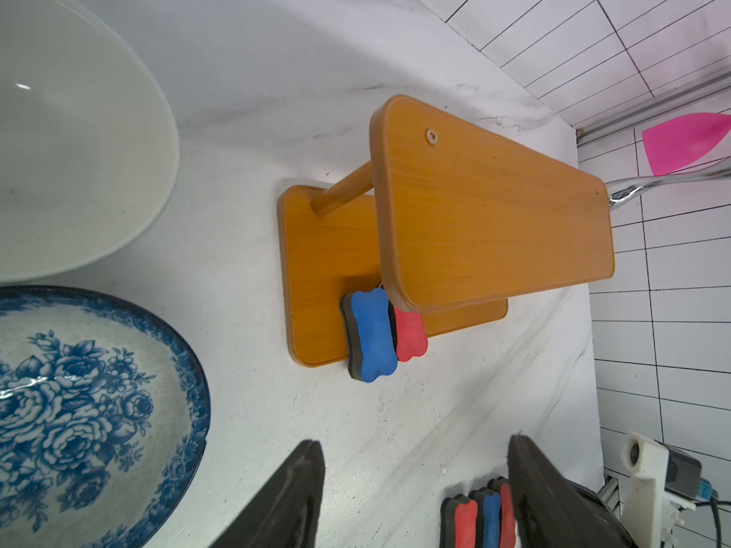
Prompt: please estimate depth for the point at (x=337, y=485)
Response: 0.26 meters.

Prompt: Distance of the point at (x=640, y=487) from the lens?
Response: 0.22 meters.

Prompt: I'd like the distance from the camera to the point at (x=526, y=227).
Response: 0.20 meters.

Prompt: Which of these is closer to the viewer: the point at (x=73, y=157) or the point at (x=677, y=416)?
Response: The point at (x=73, y=157).

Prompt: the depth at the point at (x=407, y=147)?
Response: 0.14 meters.

